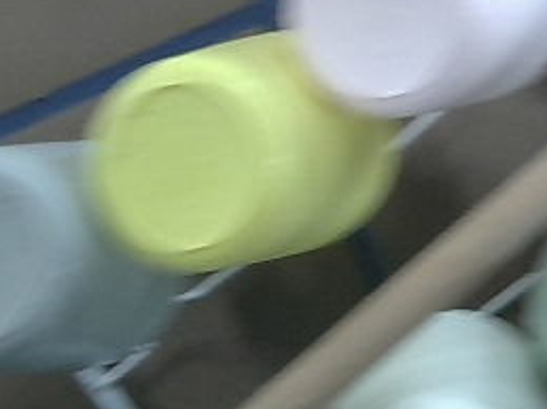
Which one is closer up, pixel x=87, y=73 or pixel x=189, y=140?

pixel x=189, y=140

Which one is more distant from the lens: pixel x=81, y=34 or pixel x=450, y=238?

pixel x=81, y=34

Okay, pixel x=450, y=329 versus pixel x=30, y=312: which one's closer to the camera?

pixel x=30, y=312

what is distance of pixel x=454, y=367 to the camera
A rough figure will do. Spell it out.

twenty-eight centimetres

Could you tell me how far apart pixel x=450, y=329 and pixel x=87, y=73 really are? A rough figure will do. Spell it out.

twenty centimetres

